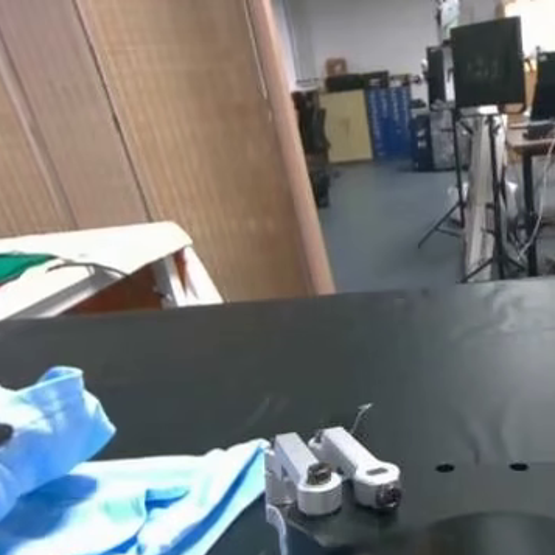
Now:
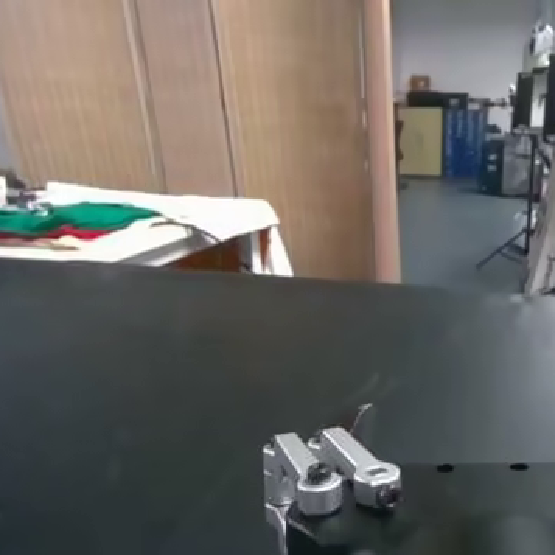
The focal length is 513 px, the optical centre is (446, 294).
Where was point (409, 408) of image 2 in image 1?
[296, 429]
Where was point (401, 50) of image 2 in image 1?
[311, 35]
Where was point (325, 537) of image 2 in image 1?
on the gripper
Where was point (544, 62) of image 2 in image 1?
[448, 36]
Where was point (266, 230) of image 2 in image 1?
[180, 252]
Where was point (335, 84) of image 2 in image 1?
[232, 87]
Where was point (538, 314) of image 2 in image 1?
[431, 308]
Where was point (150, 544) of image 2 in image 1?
out of view
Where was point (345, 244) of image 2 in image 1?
[274, 248]
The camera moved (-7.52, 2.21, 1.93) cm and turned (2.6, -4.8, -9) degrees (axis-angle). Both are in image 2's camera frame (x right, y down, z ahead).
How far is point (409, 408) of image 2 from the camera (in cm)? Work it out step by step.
In image 1: (296, 429)
Lens distortion: small
With the camera's turn undone = (296, 429) rotated by (-2.6, 4.8, 9) degrees = (319, 429)
Shift in x = 319 - 409 = -90 px
Pixels from centre = 319 - 446 = -127 px
Depth = (focal length * move right - pixels from centre * move ahead) / shift = (513 * (-7.52) - (-127) * 1.93) / (-90) = (-3857.76 - (-245.11)) / (-90) = -3612.65 / (-90) = 40.1 cm
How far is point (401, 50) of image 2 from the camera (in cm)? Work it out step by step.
In image 1: (311, 35)
Lens distortion: small
With the camera's turn undone = (311, 35) rotated by (-2.6, 4.8, 9) degrees = (397, 53)
Shift in x = 397 - 401 = -4 px, too small to triangulate
Depth by eye ≈ 673.7 cm
